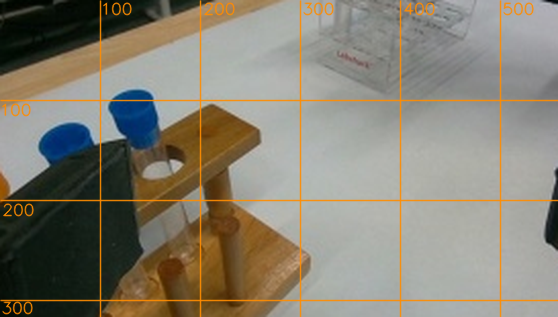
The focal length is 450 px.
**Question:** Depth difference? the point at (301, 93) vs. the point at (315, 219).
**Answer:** Around 110 mm.

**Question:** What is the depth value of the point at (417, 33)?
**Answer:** Around 417 mm.

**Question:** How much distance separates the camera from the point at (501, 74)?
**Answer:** Around 411 mm.

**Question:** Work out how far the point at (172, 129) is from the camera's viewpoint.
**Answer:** Around 214 mm.

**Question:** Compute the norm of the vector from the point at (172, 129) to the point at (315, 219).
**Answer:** Around 114 mm.

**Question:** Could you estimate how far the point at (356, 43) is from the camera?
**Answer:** Around 395 mm.

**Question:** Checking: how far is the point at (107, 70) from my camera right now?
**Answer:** Around 426 mm.

